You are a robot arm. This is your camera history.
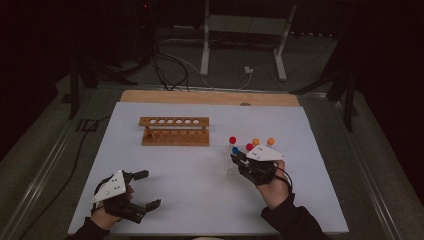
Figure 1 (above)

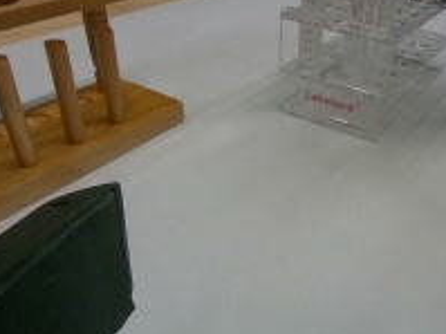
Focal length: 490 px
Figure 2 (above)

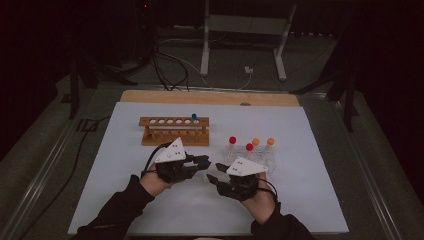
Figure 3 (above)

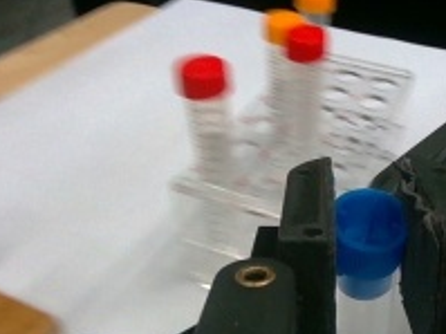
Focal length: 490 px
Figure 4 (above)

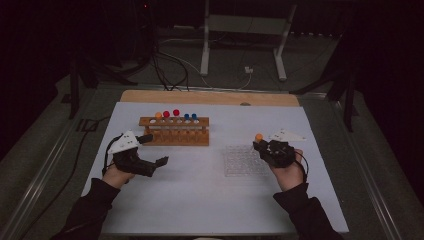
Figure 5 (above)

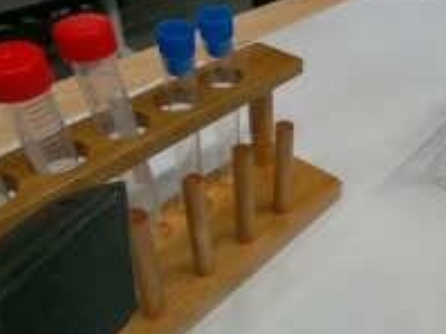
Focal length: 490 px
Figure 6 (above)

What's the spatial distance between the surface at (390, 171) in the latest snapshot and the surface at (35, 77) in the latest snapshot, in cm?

around 23.1 cm

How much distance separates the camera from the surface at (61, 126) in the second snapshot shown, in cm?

around 31.6 cm

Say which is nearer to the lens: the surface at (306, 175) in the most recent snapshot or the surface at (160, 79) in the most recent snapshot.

the surface at (306, 175) in the most recent snapshot

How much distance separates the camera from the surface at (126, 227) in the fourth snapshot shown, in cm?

around 31.6 cm

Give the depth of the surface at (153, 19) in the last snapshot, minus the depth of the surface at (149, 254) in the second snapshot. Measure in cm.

201.6 cm

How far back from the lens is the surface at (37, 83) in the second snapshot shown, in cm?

around 40.1 cm

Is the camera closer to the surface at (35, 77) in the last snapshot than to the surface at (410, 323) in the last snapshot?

yes

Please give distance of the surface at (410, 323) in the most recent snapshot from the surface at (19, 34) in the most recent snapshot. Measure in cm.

around 213.4 cm

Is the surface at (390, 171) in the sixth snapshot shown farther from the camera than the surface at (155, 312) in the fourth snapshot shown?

yes

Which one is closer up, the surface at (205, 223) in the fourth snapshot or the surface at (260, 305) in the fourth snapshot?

the surface at (260, 305) in the fourth snapshot

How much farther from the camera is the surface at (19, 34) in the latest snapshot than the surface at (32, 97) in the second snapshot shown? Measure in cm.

170.6 cm

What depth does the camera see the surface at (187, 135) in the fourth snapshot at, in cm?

around 38.9 cm

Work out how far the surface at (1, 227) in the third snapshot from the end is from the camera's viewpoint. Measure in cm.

around 32.6 cm

